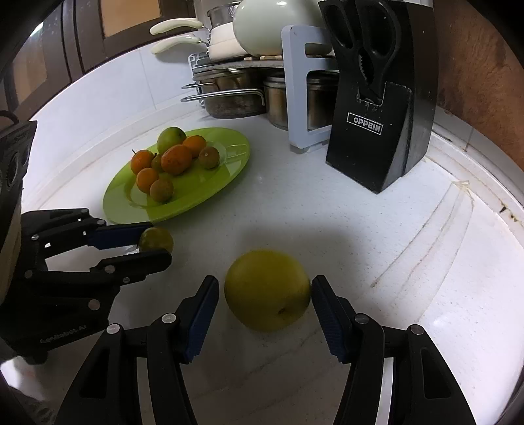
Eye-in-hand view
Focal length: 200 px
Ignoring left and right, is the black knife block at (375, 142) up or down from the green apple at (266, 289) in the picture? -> Up
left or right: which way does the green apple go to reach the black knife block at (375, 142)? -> Right
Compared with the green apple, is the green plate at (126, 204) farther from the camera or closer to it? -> Farther
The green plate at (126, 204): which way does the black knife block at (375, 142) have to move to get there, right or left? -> Left
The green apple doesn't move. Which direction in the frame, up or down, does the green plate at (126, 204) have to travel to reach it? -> Down
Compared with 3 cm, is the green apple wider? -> Yes
